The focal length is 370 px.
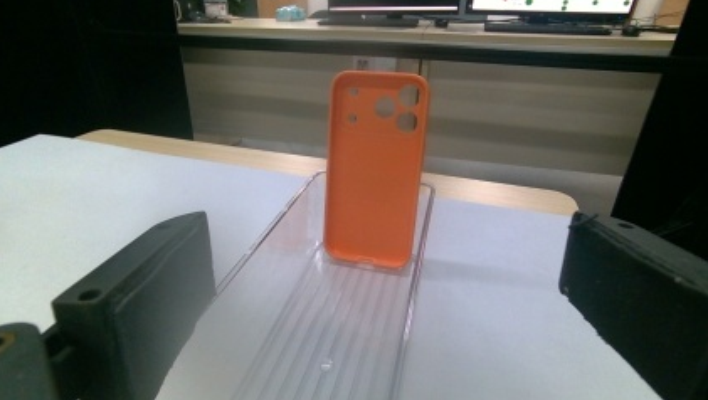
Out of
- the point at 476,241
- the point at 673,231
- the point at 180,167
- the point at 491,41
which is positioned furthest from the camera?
the point at 491,41

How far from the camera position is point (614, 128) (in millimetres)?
1323

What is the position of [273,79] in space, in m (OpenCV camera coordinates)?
(-0.338, -0.503, 1.524)

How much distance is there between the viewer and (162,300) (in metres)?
0.07

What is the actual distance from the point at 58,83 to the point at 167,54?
344 millimetres

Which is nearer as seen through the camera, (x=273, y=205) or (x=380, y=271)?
(x=380, y=271)

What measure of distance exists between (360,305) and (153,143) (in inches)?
19.99

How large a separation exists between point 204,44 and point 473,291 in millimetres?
1196

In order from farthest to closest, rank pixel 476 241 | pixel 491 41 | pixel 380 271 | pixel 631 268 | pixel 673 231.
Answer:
pixel 491 41
pixel 673 231
pixel 476 241
pixel 380 271
pixel 631 268

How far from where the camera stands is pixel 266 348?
23.9 centimetres

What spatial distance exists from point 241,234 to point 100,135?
476 millimetres

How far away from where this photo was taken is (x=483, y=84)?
135.9 cm

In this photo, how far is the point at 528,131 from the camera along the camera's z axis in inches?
55.12

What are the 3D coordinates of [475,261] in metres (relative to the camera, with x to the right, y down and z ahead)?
(0.105, 0.053, 0.318)

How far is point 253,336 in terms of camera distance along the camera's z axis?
0.811 feet

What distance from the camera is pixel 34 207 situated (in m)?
0.39

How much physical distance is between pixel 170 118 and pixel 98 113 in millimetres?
247

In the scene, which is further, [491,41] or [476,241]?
[491,41]

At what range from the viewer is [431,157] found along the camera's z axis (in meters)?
1.56

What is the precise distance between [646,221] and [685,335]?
4.562 ft

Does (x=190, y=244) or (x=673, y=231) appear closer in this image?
(x=190, y=244)

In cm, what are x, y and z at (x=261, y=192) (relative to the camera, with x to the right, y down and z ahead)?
(-10.7, -0.9, 42.3)

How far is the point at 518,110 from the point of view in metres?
1.37
